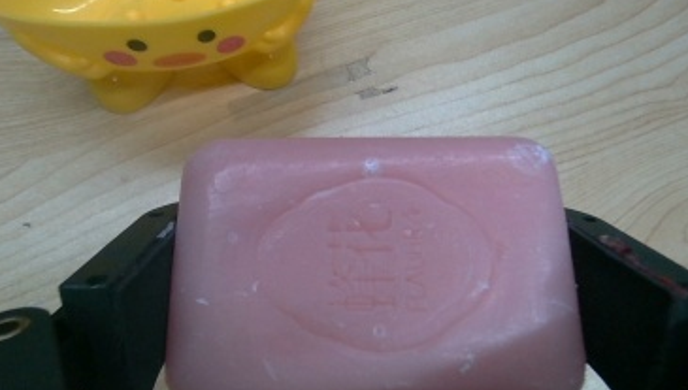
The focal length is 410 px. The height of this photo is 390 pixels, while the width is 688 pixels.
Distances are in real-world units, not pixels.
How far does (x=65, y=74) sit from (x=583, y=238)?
20.0 centimetres

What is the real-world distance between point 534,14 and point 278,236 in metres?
0.199

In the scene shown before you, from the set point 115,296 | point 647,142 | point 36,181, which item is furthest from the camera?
point 647,142

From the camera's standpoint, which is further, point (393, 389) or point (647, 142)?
point (647, 142)

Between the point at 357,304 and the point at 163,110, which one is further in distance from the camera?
the point at 163,110

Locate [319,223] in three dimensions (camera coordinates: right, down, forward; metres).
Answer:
(-0.005, 0.005, 0.074)

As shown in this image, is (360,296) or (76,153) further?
(76,153)

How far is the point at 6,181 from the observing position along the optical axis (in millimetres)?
152

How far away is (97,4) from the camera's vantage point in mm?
154

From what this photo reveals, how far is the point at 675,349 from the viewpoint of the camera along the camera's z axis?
0.208 feet

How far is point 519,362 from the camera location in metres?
0.071

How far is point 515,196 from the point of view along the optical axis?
0.078m

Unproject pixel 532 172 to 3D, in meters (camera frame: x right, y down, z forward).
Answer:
(0.036, -0.004, 0.080)

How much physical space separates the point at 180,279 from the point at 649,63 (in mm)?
236

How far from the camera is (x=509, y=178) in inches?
3.10

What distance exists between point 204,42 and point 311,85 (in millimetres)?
61

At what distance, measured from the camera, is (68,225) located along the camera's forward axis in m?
0.149

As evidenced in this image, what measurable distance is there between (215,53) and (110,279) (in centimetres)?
9.7

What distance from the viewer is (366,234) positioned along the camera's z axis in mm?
74

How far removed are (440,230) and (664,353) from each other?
0.038 meters

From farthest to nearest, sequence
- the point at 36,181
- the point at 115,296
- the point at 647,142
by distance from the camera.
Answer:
the point at 647,142 > the point at 36,181 > the point at 115,296

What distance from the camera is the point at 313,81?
0.182 meters

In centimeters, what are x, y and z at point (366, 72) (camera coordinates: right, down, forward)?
(1.0, -5.5, 18.7)
